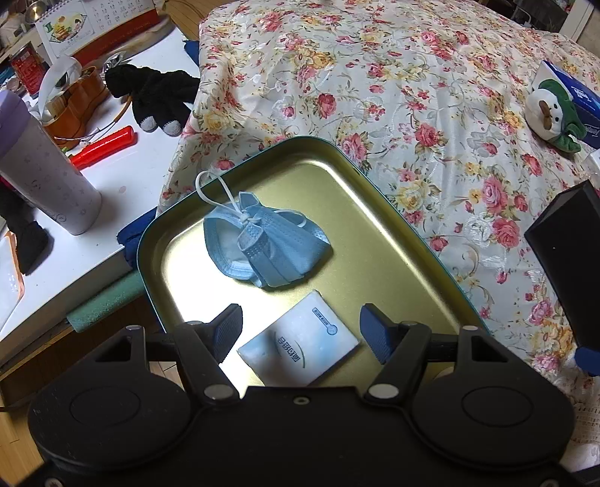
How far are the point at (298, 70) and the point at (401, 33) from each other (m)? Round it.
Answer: 0.14 metres
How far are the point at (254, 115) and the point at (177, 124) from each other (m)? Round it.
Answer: 0.10 metres
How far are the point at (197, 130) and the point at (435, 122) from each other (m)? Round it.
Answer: 0.21 metres
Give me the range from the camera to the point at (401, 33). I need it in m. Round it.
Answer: 0.26 metres
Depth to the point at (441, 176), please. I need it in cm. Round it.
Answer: 20 centimetres
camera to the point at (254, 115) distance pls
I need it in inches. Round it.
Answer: 11 inches
